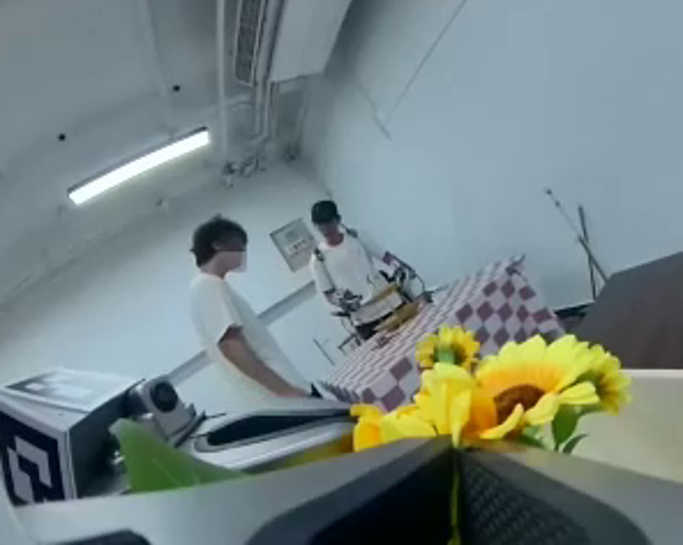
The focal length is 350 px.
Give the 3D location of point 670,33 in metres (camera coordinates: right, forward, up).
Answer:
(1.198, 0.777, 0.969)

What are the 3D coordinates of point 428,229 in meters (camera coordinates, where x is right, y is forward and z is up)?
(0.740, 2.960, 0.375)

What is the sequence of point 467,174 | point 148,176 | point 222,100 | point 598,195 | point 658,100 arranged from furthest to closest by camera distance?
point 148,176 > point 222,100 > point 467,174 > point 598,195 > point 658,100

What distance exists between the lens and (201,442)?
0.18 meters

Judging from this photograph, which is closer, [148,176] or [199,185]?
[148,176]

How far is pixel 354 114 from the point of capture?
2984 millimetres

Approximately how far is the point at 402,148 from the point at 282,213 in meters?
1.94

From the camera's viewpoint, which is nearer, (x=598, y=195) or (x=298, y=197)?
(x=598, y=195)

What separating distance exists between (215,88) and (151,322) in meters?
2.37

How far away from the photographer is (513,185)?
1913 millimetres

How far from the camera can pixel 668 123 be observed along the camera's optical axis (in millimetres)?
966

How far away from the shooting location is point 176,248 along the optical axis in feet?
12.72

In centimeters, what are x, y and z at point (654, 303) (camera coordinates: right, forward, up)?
(46.1, 38.3, -5.3)

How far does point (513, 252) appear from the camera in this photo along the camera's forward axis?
221.1cm

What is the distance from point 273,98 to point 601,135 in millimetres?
2848

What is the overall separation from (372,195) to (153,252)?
2.43m

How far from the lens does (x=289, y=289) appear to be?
405.5cm

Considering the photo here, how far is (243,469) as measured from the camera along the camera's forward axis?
0.15 meters

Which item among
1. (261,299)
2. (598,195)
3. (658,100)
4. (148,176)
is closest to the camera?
(658,100)

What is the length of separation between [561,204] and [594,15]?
1.03m

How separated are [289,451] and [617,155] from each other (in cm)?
182.2

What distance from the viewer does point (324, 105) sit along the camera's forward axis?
3345 millimetres

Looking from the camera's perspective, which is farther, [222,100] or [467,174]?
[222,100]
